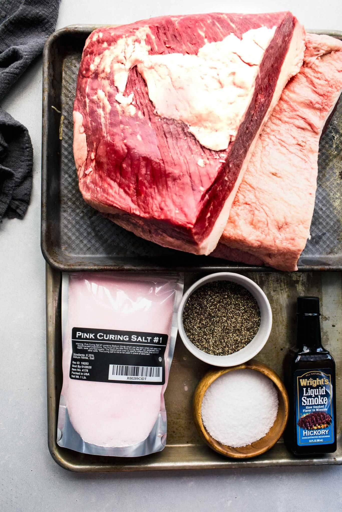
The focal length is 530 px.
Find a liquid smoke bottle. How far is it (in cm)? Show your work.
Location: (311, 386)
Endpoints: (308, 297), (313, 453)
Size in pixels = √((313 − 308)² + (453 − 297)²) = 156 px
Actual size ≈ 13.9 cm
Distance = focal length × actual size ÷ size in pixels = 530 × 13.9 ÷ 156 = 47.2 cm
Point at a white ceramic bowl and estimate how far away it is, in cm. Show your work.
Location: (257, 338)
Endpoints: (223, 365), (239, 274)
Size in pixels = √((239 − 223)² + (365 − 274)²) = 92 px
Actual size ≈ 8.1 cm
Distance = focal length × actual size ÷ size in pixels = 530 × 8.1 ÷ 92 = 46.7 cm
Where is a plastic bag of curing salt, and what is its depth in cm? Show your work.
Location: (117, 361)
Endpoints: (108, 453), (126, 274)
Size in pixels = √((126 − 108)² + (453 − 274)²) = 180 px
Actual size ≈ 16.1 cm
Distance = focal length × actual size ÷ size in pixels = 530 × 16.1 ÷ 180 = 47.4 cm
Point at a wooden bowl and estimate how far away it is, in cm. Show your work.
Location: (260, 442)
Endpoints: (193, 403), (286, 422)
Size in pixels = √((286 − 193)² + (422 − 403)²) = 95 px
Actual size ≈ 8.4 cm
Distance = focal length × actual size ÷ size in pixels = 530 × 8.4 ÷ 95 = 46.9 cm
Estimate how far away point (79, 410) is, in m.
0.472
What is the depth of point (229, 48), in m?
0.398
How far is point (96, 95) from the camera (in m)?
0.409
